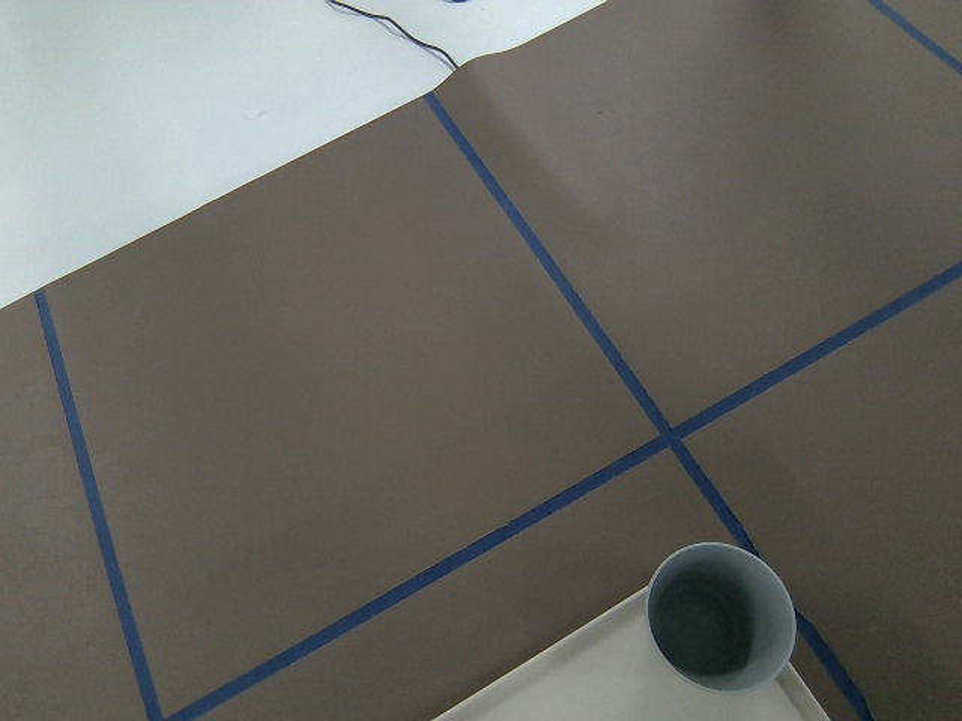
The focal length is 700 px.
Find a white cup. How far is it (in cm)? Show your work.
Position in the image: (719, 612)
Edges: (719, 544), (719, 690)
Span in the image = 690 - 544 = 146 px
True span ≈ 8.6 cm
Depth = focal length * true span / span in the image = 700 * 8.6 / 146 = 41.2 cm
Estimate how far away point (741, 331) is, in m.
0.524
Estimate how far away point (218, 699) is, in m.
0.466
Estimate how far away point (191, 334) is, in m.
0.587
